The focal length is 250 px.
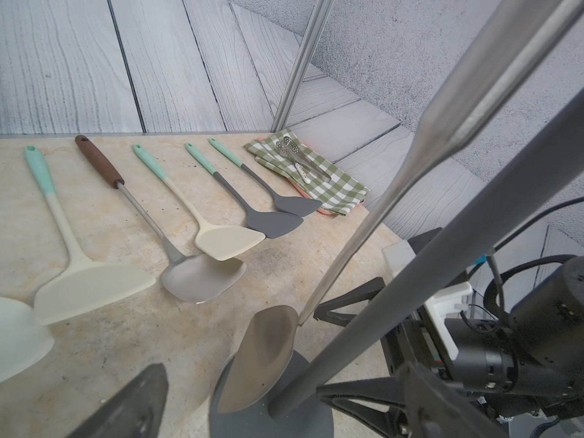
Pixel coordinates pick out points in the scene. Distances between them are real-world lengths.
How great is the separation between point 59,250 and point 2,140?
0.694ft

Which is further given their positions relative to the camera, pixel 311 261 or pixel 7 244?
pixel 311 261

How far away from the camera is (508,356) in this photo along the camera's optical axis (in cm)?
19.9

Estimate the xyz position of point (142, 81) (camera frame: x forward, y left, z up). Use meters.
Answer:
(0.462, 0.286, 0.243)

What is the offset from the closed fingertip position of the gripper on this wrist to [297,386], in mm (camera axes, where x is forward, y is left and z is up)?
(112, -10, -79)

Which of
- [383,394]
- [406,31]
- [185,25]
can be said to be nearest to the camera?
[383,394]

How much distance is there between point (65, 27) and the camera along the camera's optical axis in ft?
1.145

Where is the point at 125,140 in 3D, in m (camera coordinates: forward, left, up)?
(0.450, 0.315, 0.137)

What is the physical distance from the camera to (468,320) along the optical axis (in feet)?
0.720

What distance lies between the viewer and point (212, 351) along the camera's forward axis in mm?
265

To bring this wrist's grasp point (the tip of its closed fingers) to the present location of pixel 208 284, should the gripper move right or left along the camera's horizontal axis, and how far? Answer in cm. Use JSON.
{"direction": "left", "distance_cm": 9.7}

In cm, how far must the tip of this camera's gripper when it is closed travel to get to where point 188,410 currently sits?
19.5

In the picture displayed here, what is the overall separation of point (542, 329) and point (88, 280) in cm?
39.2

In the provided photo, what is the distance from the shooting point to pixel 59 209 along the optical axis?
0.294 meters

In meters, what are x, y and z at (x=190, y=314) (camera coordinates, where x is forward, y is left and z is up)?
(0.284, 0.123, -0.108)

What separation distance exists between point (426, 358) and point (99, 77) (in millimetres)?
578

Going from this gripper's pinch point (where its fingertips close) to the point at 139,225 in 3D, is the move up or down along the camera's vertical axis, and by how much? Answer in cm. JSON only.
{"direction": "up", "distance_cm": 4.5}

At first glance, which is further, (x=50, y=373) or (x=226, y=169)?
(x=226, y=169)

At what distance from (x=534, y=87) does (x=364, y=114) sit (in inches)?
13.15

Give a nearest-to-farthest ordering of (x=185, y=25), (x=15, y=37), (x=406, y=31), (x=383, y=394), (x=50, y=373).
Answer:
1. (x=383, y=394)
2. (x=50, y=373)
3. (x=15, y=37)
4. (x=185, y=25)
5. (x=406, y=31)

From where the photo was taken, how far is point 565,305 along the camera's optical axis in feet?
0.523

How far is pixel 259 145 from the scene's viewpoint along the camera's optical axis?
2.134 feet

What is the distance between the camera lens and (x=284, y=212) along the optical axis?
0.481m

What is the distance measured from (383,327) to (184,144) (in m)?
0.527

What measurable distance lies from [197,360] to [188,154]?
391mm

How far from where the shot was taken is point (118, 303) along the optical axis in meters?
0.256
